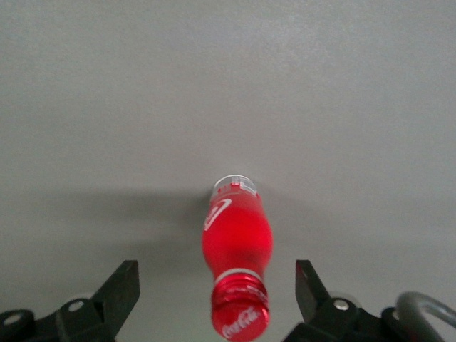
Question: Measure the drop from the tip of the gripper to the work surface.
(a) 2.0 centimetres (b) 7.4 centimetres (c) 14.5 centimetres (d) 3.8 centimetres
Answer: (c) 14.5 centimetres

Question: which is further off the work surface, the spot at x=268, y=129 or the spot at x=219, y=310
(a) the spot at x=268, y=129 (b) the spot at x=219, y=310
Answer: (b) the spot at x=219, y=310

